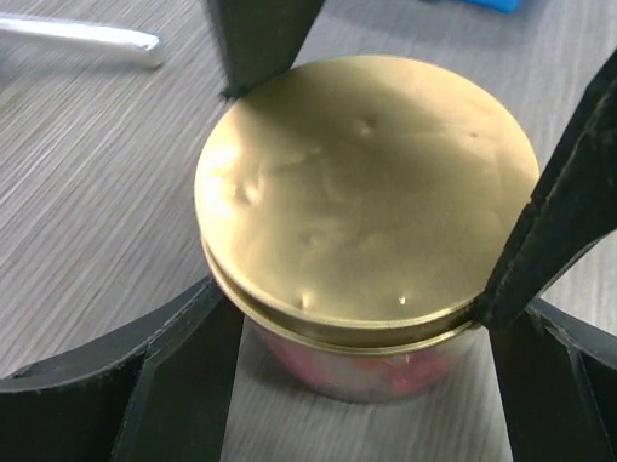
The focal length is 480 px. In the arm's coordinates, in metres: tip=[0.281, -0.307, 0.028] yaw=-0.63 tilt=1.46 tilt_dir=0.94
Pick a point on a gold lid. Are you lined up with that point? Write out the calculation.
Gold lid: at (364, 186)
Going straight down, the gripper lands at: (366, 280)
Offset right in the picture ~ -0.002 m
Offset up in the picture ~ -0.002 m
Picture right, in the arm's axes = (cos(yaw), sin(yaw)) = (cos(-0.63), sin(-0.63)) = (0.808, -0.589)
Picture up, in the arm's axes = (-sin(yaw), cos(yaw)) = (0.589, 0.808)
Move = offset right * picture right + offset up * picture up = -0.002 * (0.808, -0.589) + (-0.002) * (0.589, 0.808) = (-0.003, 0.000) m
Target = tip + move = (0.281, -0.307) + (-0.003, 0.000) = (0.278, -0.307) m
Distance to move = sqrt((-0.003)**2 + 0.000**2) = 0.003 m
Lined up (within 0.02 m)? 0.003 < 0.02, so yes
